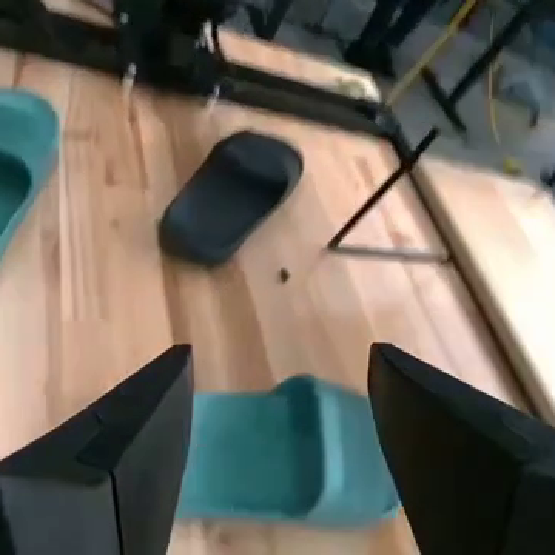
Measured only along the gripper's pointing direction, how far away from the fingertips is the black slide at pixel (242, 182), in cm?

approx. 44.6 centimeters

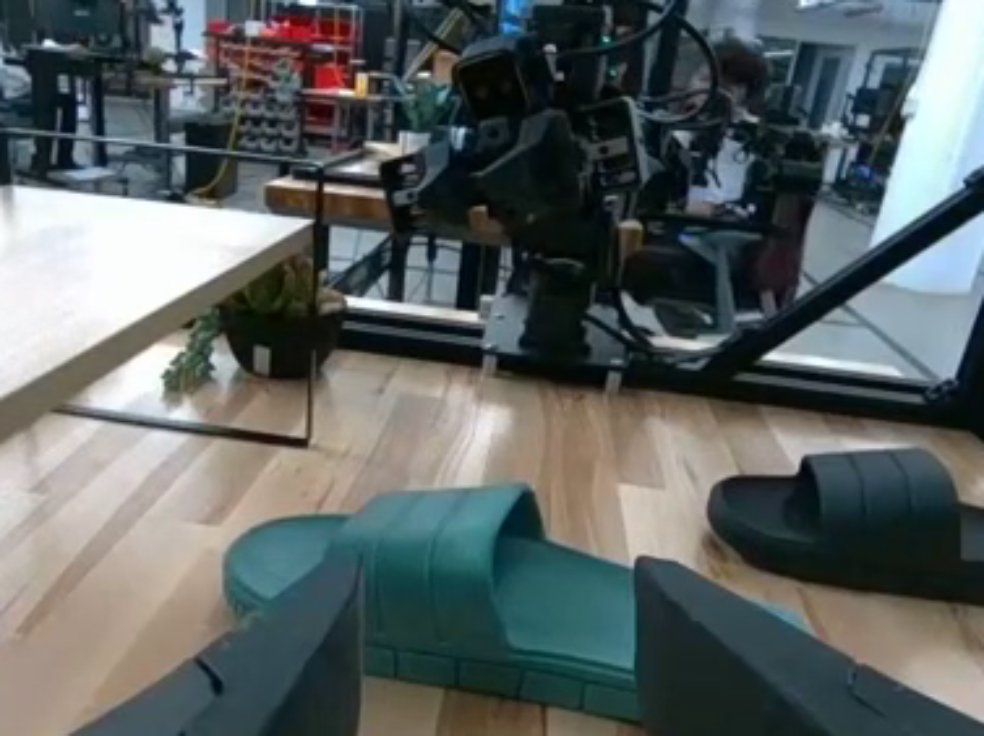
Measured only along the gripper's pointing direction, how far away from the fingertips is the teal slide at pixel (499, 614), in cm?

approx. 21.1 centimeters

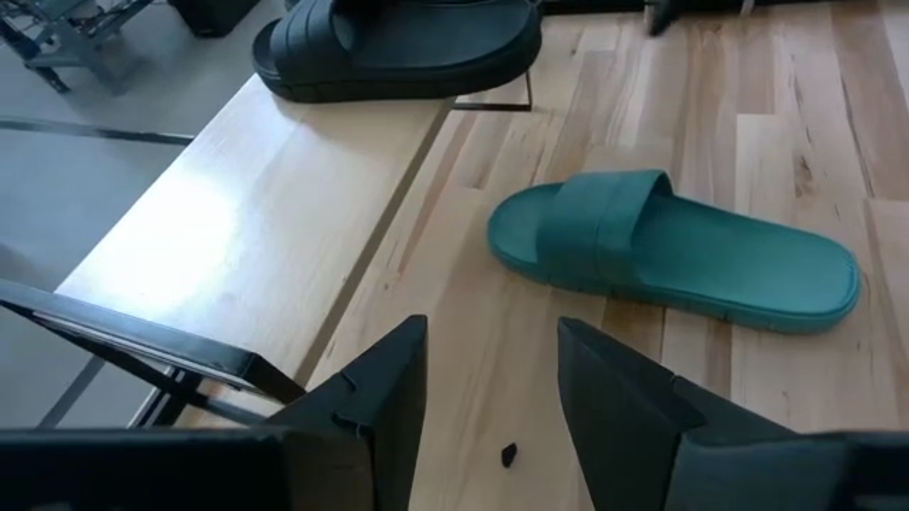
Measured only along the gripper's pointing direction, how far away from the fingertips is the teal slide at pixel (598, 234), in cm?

approx. 23.3 centimeters

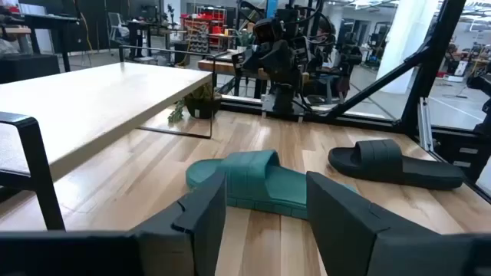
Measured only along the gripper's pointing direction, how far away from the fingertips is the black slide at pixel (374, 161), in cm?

approx. 32.1 centimeters

